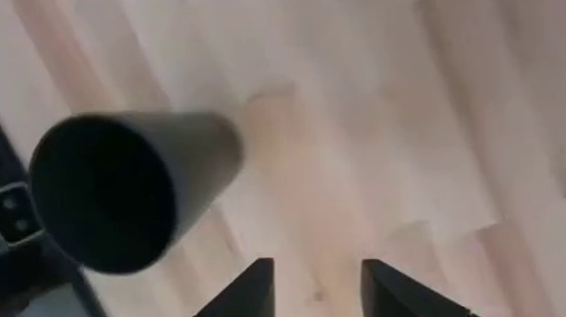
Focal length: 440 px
> In this picture, the black cup is left of the gripper or right?
Should be left.
> Advance the TCP 0.08 meters along its approach direction: would it remain short of the black cup? True or false?
true
